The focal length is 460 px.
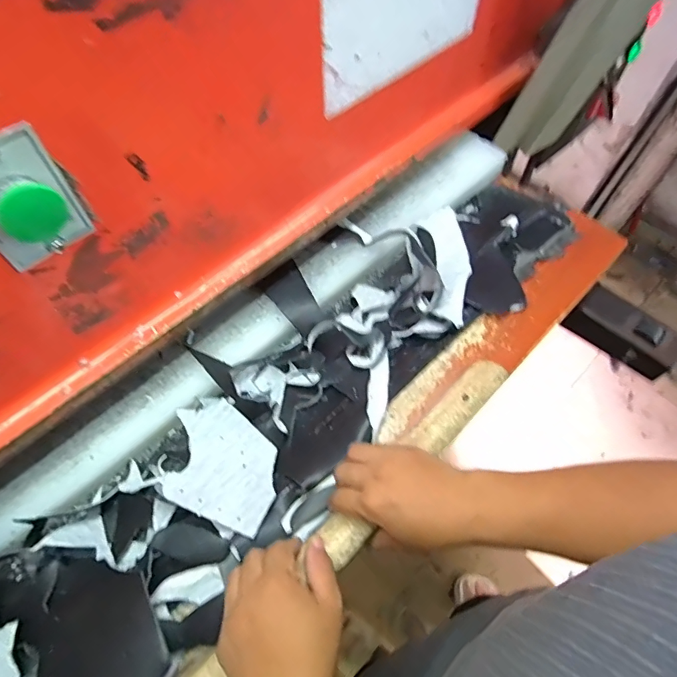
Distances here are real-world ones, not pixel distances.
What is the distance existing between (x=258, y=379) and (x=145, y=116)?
28.7cm

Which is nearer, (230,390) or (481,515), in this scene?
(481,515)

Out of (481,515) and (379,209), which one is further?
(379,209)

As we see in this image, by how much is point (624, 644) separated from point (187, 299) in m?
0.431

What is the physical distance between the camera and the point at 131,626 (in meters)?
0.376

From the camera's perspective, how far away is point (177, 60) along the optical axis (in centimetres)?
31.7

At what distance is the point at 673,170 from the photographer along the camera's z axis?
1.678 metres

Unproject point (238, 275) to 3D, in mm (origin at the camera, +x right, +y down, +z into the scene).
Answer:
(-107, -68, 495)

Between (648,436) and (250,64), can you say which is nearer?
(250,64)

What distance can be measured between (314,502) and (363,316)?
0.223m

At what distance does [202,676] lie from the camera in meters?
0.358

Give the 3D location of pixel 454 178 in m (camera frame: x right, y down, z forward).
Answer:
(0.169, -0.234, 0.668)

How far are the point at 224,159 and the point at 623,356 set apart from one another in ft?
1.845

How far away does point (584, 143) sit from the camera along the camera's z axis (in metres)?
1.709

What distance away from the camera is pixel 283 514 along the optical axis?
1.437 ft

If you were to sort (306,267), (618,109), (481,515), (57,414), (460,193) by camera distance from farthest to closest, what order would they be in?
(618,109)
(460,193)
(306,267)
(57,414)
(481,515)

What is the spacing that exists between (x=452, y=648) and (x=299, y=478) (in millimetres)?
249

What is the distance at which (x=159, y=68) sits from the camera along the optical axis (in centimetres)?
31.3

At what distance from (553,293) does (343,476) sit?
371mm

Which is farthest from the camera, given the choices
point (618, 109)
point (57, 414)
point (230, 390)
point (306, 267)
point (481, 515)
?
point (618, 109)

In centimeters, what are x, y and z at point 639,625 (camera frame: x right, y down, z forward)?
(13.5, 12.9, 20.3)

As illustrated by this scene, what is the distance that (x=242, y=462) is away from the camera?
46.2 centimetres

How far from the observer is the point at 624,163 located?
171.9 centimetres
